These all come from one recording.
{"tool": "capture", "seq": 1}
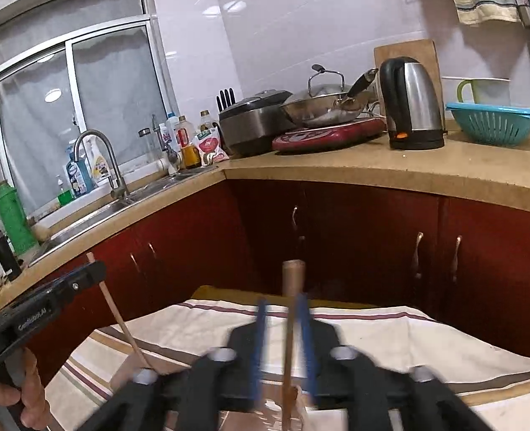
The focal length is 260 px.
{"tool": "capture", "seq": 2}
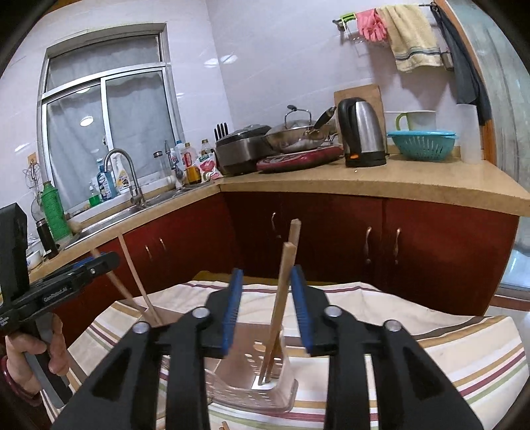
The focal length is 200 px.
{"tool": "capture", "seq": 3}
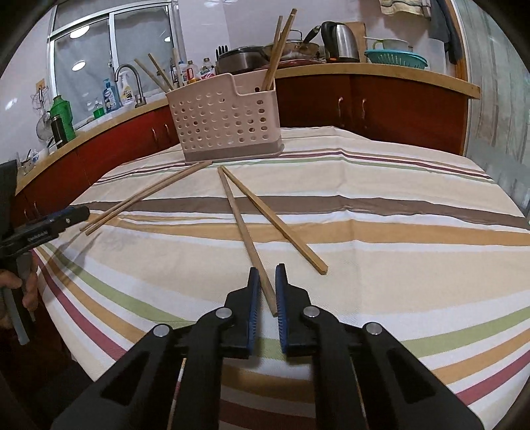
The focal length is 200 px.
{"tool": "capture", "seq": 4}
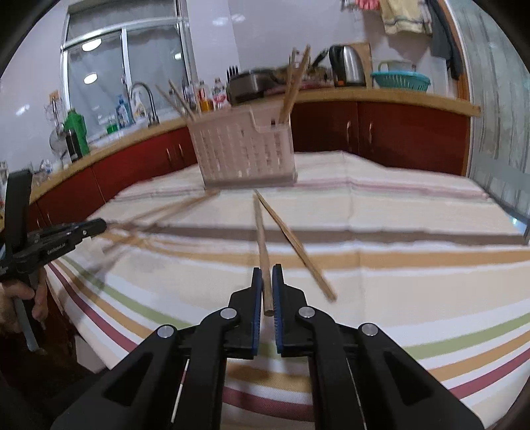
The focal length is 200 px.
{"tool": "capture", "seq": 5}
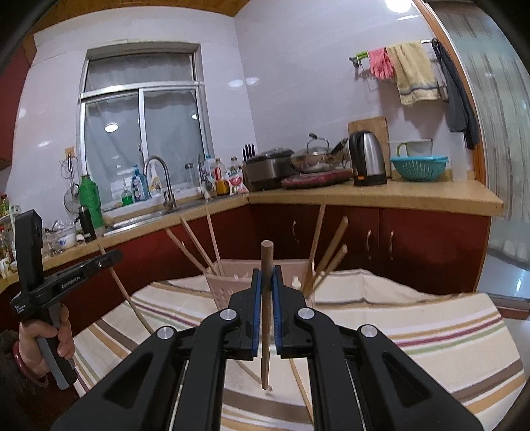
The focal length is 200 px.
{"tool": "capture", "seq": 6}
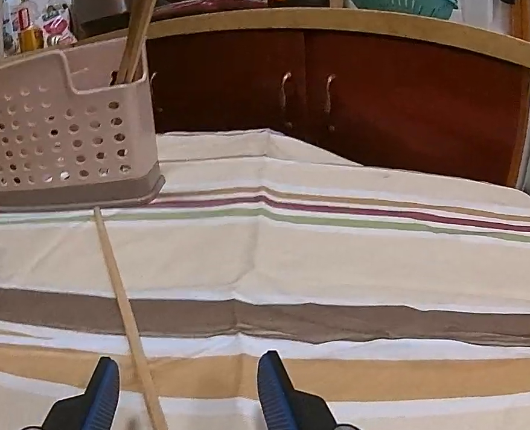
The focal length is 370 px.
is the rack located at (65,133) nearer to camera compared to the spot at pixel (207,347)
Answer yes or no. no
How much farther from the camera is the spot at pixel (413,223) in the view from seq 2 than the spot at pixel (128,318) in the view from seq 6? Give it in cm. 19.4 cm
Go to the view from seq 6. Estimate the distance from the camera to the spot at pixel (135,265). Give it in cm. about 22.7 cm
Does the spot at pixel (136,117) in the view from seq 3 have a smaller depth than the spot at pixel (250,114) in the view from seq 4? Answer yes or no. no
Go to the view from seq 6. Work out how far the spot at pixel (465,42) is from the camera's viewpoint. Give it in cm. about 44.8 cm
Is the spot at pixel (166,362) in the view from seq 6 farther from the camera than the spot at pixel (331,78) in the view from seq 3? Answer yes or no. no
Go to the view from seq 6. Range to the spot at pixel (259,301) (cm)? about 19.8 cm
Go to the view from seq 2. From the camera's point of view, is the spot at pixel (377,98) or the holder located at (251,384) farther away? the spot at pixel (377,98)
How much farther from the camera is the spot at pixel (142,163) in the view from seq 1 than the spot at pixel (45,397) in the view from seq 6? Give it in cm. 120.3 cm
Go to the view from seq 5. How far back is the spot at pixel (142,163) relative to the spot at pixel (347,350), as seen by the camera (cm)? about 126.5 cm
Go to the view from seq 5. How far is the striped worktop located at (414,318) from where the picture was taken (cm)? about 28.3 cm
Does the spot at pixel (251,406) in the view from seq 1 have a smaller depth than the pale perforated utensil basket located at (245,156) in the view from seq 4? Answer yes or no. yes
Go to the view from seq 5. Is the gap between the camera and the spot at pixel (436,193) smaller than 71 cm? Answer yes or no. yes
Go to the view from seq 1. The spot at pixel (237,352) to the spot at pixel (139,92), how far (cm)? about 165.8 cm
